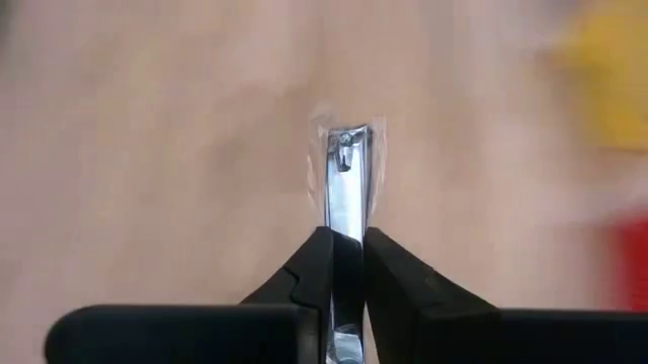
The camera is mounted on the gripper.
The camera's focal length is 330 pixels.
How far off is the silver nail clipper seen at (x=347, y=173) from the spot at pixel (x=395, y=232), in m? 0.118 metres
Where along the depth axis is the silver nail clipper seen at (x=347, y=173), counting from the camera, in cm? 10.5 centimetres
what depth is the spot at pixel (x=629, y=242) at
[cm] 25.2 centimetres
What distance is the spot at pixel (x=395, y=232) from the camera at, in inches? 8.3 inches
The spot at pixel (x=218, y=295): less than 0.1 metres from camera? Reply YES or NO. NO
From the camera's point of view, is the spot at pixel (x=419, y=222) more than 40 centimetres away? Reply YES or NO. NO
